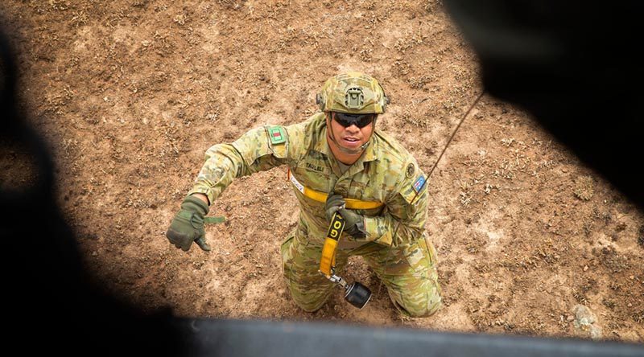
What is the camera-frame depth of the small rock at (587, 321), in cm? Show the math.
Edge pixels: (578, 304), (592, 338)
True size across the line of sight ~ 31.5 cm
Size in the image = sqrt((592 - 578)**2 + (338 - 304)**2) = 37 px
Focal length ~ 610 px
Distance from the camera = focal length * true size / size in the image = 610 * 31.5 / 37 = 519.3 cm
